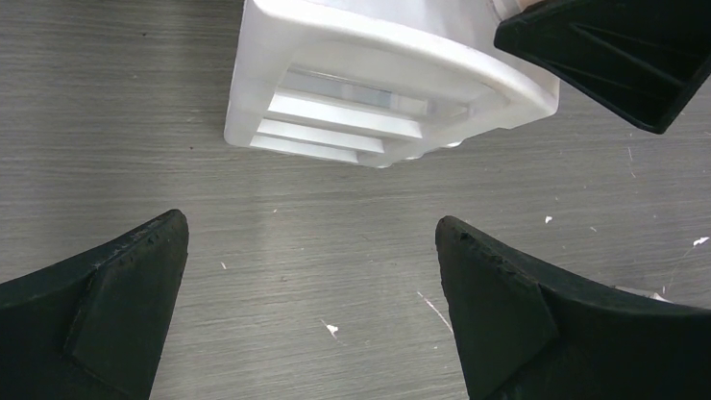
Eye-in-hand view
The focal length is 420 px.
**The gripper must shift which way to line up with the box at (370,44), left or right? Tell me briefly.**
Relative to the gripper, the box at (370,44) is on the right.

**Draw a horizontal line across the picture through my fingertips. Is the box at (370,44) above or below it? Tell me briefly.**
The box at (370,44) appears above the fingertips in the picture.

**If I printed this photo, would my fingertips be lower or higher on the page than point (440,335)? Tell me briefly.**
In the photo, the fingertips appear higher than point (440,335).

